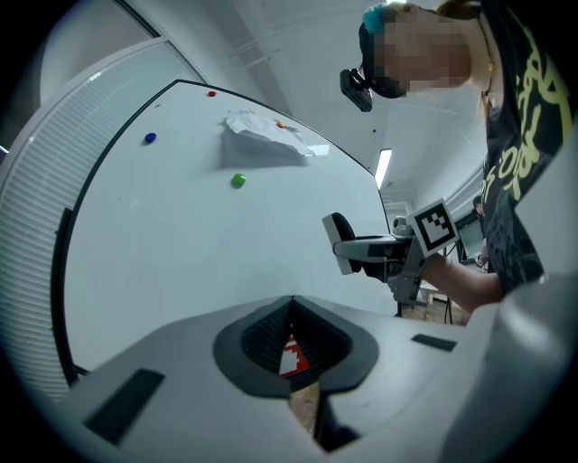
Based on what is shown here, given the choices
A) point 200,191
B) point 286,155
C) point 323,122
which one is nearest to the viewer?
point 200,191

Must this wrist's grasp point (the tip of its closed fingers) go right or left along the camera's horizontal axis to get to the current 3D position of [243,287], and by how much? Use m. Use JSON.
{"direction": "left", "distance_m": 0.085}

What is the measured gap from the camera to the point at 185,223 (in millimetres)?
196

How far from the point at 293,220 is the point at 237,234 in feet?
0.43

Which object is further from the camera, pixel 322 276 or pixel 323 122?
pixel 323 122

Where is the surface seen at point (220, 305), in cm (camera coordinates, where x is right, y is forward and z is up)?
(-10.9, 19.0, -12.0)

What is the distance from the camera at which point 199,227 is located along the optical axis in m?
0.21

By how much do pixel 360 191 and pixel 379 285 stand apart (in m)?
0.40

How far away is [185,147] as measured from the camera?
0.728 ft

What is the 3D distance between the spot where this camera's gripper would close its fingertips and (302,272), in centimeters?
18.1

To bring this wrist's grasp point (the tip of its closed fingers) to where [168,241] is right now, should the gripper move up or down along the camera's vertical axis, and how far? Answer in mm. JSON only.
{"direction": "up", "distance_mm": 36}

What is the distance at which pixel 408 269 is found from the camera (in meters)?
0.14

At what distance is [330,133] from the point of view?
6.411 ft

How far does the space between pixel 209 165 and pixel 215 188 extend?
0.06 metres

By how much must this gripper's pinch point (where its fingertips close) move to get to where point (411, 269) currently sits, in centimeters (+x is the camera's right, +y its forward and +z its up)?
(14.6, 2.4, 0.5)

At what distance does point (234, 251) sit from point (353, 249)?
0.19 meters

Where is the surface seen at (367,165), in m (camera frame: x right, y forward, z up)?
(1.671, 2.500, 1.394)

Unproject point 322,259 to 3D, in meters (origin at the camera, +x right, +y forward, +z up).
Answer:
(0.085, 0.327, -0.071)

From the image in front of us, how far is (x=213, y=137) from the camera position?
0.26 meters

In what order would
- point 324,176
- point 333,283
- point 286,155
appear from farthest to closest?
point 324,176, point 286,155, point 333,283

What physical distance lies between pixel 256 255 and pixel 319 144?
0.50 metres

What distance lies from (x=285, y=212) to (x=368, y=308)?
412 millimetres

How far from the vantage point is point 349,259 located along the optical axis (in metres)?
0.20

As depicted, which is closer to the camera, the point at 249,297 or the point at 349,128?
the point at 249,297

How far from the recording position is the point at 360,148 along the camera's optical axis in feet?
7.09

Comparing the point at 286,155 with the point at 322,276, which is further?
the point at 286,155

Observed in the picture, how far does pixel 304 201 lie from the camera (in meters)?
0.35
